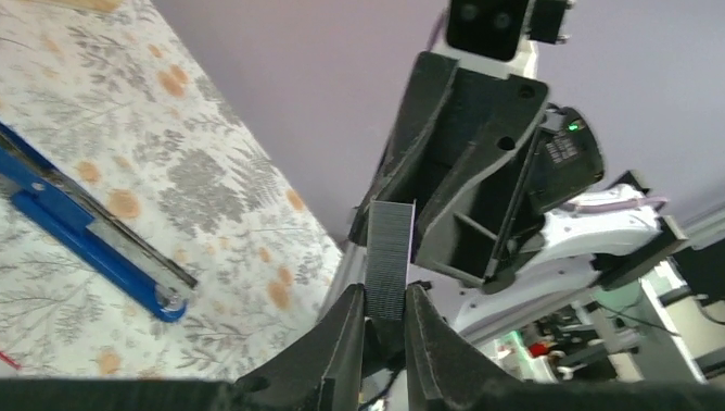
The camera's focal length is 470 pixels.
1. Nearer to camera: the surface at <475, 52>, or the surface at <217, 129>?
The surface at <475, 52>
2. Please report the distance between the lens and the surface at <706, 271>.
91.1 centimetres
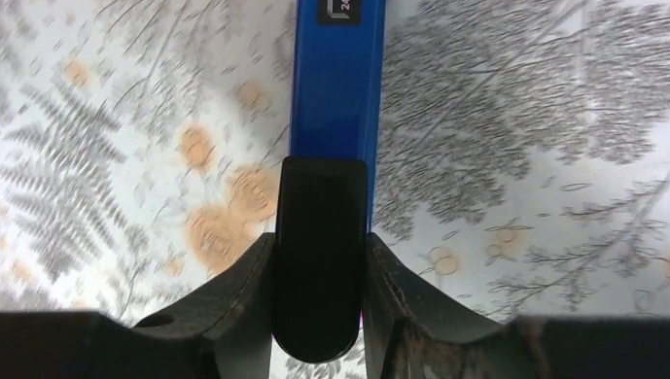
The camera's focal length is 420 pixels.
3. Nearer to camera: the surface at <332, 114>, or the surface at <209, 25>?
The surface at <332, 114>
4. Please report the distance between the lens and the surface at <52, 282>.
30.2 centimetres
